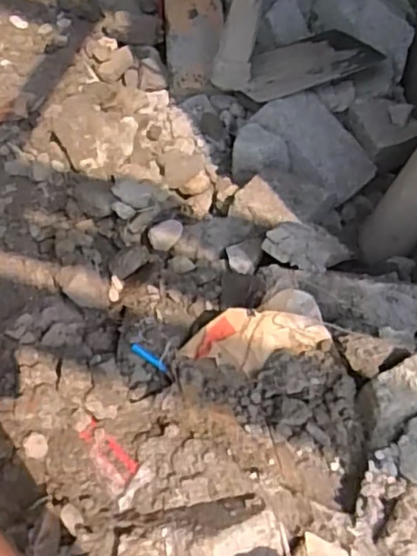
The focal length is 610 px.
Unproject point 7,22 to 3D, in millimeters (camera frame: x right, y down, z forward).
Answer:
(-371, -473, 1040)

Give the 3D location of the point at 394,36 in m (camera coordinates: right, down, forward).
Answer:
(0.350, -0.459, 1.131)

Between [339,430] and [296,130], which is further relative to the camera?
[296,130]

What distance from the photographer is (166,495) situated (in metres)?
0.558

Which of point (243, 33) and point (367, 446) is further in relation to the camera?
point (243, 33)

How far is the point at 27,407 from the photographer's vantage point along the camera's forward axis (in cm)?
56.8

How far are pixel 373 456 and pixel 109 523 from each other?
9.80 inches

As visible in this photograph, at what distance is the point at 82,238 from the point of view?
77.3 centimetres

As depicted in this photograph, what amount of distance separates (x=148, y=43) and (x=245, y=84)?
0.925 feet

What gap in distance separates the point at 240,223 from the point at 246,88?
0.304 metres

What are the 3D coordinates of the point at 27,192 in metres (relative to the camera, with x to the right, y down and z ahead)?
(-0.259, -0.123, 0.842)

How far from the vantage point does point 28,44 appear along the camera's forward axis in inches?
40.44

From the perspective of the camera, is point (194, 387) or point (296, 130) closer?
point (194, 387)

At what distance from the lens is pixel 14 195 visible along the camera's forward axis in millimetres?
843

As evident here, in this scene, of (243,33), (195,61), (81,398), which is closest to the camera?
(81,398)

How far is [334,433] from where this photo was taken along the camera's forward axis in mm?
628

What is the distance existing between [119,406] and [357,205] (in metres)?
0.590

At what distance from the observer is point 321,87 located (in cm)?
103.3

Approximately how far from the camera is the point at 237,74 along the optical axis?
980mm

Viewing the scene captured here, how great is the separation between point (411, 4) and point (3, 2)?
2.673ft

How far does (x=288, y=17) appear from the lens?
1.150 meters

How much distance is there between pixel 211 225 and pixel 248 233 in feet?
0.176

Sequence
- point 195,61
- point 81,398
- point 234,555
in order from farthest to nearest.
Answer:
point 195,61, point 81,398, point 234,555
